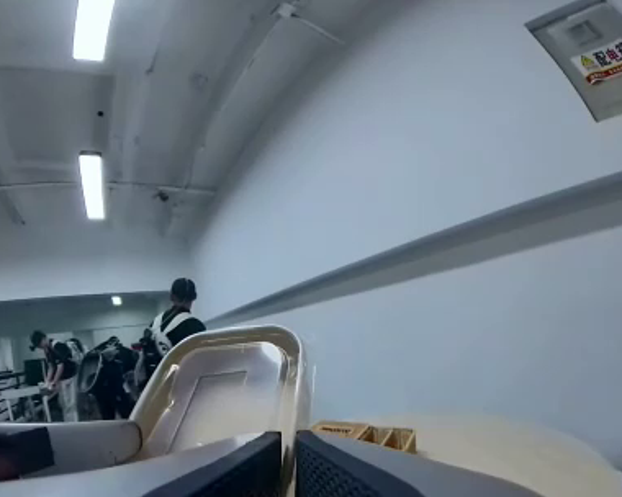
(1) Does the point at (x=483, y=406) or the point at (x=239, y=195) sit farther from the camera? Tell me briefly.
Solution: The point at (x=239, y=195) is further.
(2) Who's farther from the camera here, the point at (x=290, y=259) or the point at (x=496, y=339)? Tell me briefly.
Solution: The point at (x=290, y=259) lies farther out.
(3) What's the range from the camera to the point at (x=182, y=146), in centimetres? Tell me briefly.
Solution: It's 241.3 centimetres away.
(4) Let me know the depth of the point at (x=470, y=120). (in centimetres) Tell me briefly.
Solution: Approximately 95.5 centimetres.
